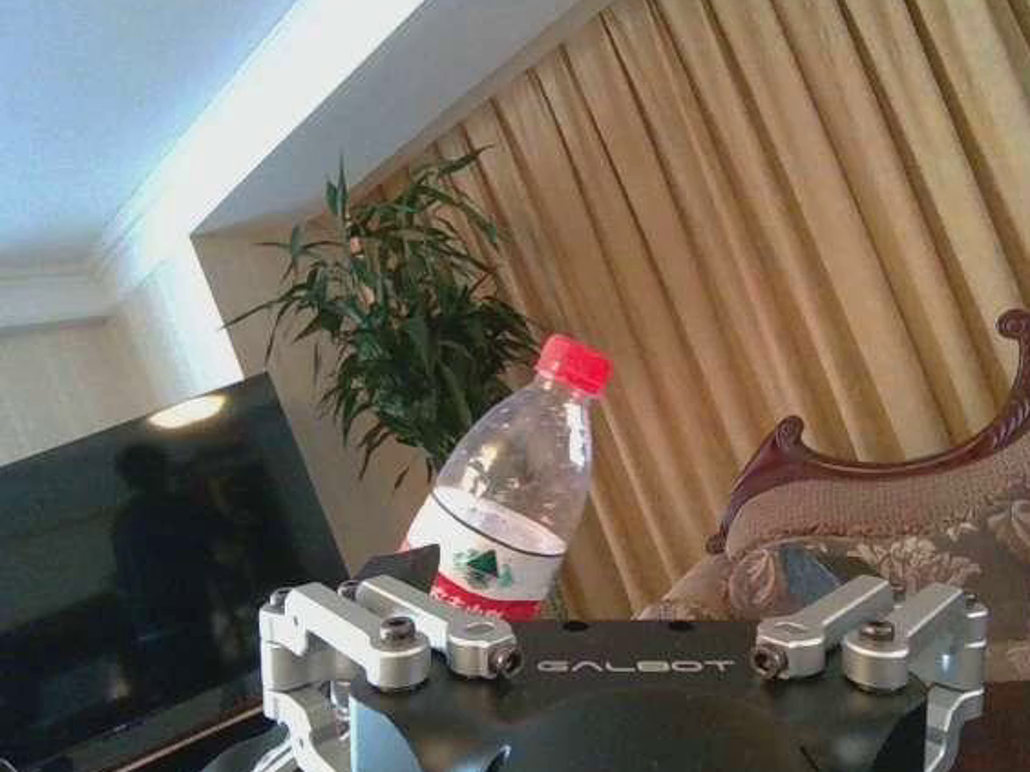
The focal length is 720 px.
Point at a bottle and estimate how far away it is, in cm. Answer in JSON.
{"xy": [514, 495], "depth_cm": 30.4}
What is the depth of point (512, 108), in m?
2.75
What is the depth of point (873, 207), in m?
2.12
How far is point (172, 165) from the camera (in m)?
2.62
